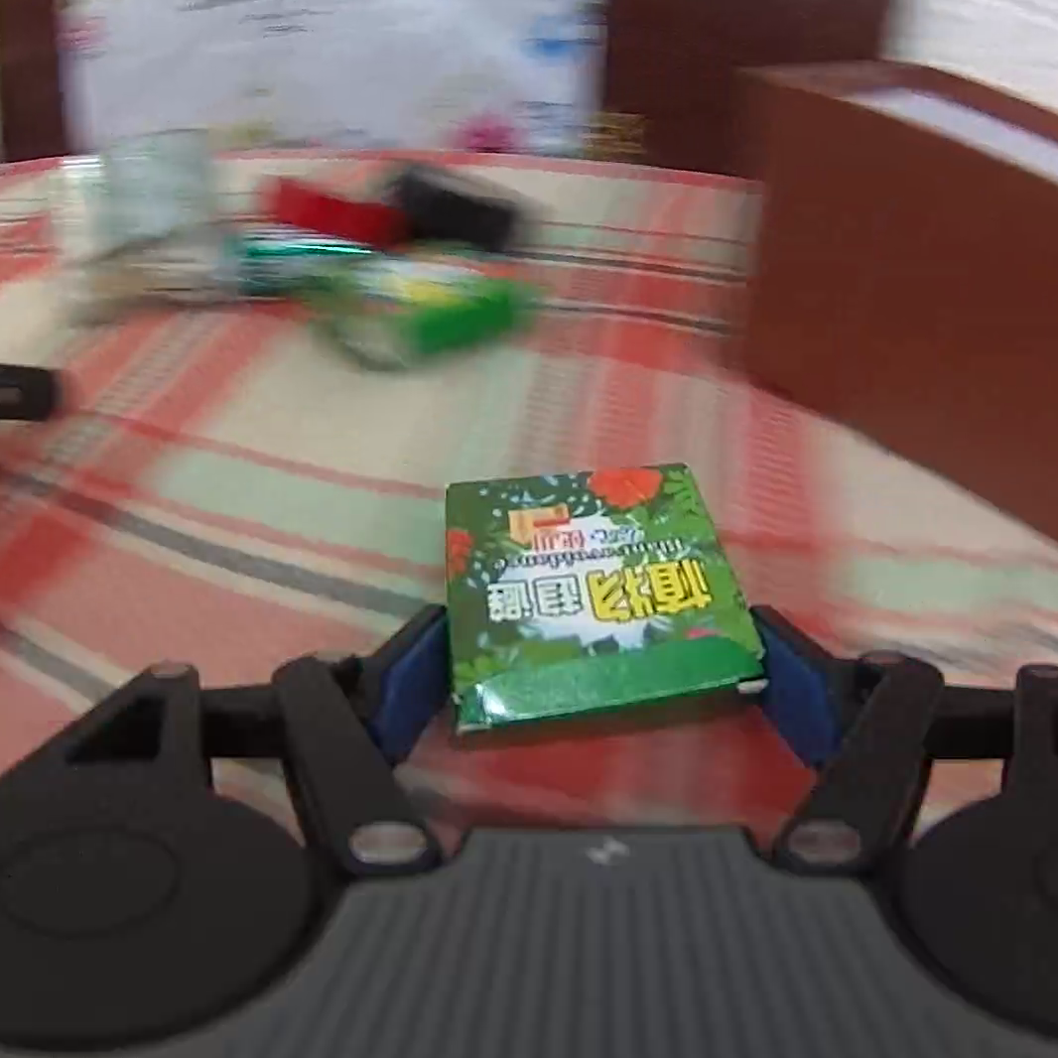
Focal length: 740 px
will need to grip the green packet, how wide is it
[centimetres] Reply in plain English.
The real width of the green packet is roughly 5.2 cm.
Who's farther from the camera here, the green packet or the plaid cloth? Reply in plain English.
From the camera's viewpoint, the farther of the green packet and the plaid cloth is the plaid cloth.
Find the distance between the brown wooden box and the camera. [centimetres] Reply in plain English.
From the viewpoint of this photo, the brown wooden box is 17.8 cm away.
